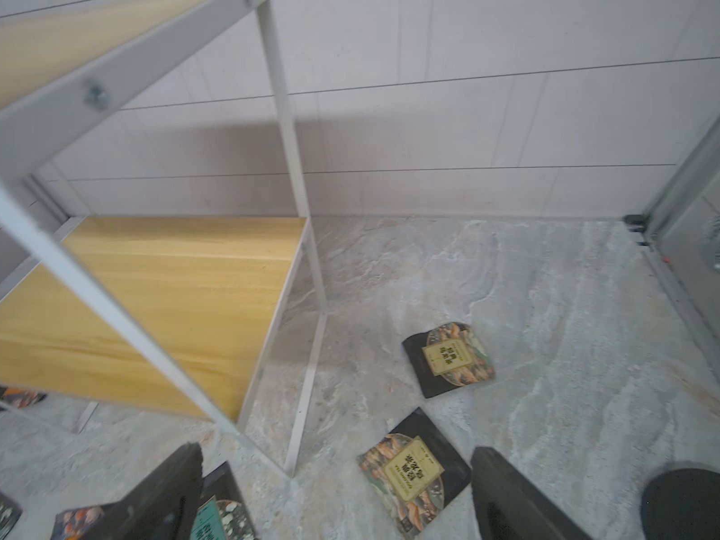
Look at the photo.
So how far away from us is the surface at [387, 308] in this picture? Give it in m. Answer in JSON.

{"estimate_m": 0.44}

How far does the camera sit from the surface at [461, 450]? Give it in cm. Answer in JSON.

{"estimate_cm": 31}

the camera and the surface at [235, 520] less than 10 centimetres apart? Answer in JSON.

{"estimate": false}

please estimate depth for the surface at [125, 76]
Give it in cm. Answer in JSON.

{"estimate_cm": 10}

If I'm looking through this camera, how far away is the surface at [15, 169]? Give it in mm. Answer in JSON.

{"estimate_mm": 74}

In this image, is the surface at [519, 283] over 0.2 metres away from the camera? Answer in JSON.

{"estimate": true}

